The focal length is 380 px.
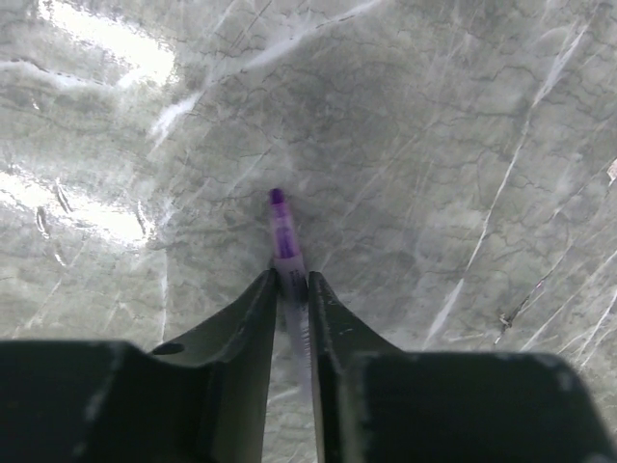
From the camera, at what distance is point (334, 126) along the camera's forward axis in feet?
0.439

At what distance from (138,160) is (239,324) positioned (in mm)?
70

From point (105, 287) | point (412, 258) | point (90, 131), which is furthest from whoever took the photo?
point (412, 258)

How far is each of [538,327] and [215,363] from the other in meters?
0.192

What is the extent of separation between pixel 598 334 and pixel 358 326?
19.1 centimetres

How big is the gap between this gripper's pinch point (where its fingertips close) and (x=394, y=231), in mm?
46

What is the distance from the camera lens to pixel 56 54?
10.9 centimetres

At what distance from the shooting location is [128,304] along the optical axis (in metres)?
0.143

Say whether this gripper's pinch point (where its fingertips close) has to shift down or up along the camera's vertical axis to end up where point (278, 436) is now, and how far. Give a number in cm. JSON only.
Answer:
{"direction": "down", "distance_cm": 8.2}

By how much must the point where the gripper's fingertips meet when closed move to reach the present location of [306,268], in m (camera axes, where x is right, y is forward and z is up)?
(0.005, 0.004, 0.004)

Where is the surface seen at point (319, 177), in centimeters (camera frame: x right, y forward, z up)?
(0.5, 14.0, 2.1)

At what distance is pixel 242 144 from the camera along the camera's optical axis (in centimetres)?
13.0

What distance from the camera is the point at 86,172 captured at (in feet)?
0.404

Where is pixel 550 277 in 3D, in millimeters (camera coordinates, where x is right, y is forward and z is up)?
(119, 182, -21)

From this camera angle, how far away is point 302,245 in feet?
0.488

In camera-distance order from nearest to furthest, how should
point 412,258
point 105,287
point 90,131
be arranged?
1. point 90,131
2. point 105,287
3. point 412,258

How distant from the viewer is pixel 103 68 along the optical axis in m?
0.113

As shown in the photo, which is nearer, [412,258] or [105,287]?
[105,287]

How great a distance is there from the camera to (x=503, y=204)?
16.0 centimetres

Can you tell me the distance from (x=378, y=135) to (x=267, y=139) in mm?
41

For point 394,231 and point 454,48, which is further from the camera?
point 394,231

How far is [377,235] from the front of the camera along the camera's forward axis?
0.505ft

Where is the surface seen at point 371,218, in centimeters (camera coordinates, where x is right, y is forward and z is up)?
(2.6, 15.1, 0.6)

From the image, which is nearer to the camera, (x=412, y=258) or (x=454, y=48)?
(x=454, y=48)

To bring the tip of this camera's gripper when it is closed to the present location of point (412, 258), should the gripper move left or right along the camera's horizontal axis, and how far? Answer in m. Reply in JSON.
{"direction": "right", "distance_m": 0.051}

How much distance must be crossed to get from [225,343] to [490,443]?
2.27 inches

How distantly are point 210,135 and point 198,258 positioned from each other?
1.80 inches
